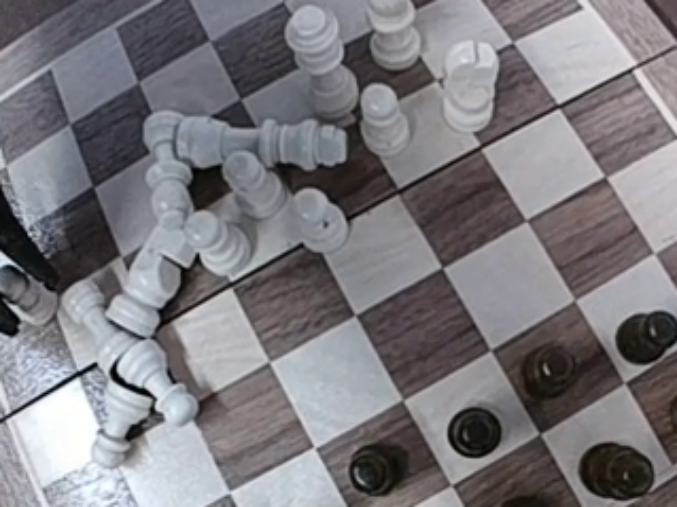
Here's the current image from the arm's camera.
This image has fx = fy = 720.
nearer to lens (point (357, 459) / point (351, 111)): point (357, 459)
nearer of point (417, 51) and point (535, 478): point (535, 478)
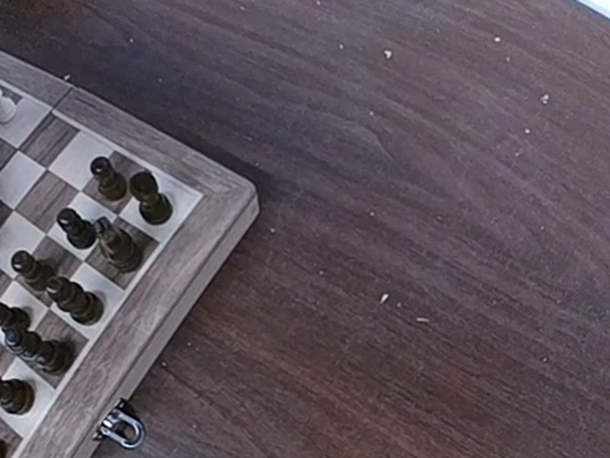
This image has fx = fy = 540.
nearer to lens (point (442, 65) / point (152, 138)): point (152, 138)
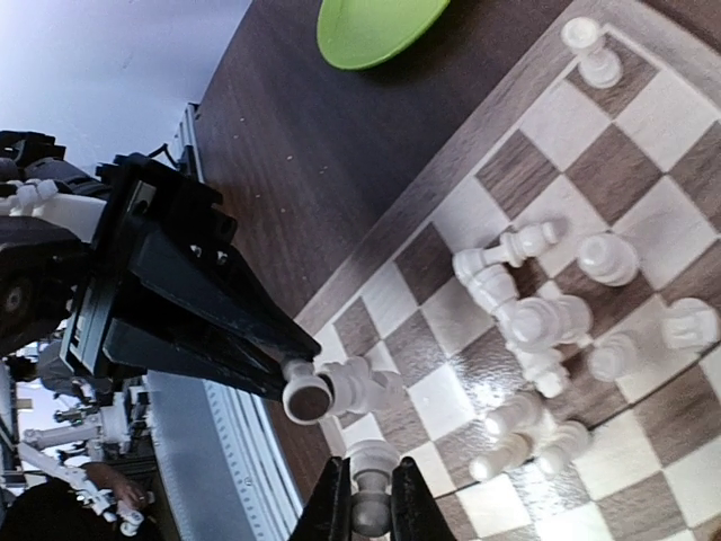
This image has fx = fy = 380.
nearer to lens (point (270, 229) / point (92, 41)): point (270, 229)
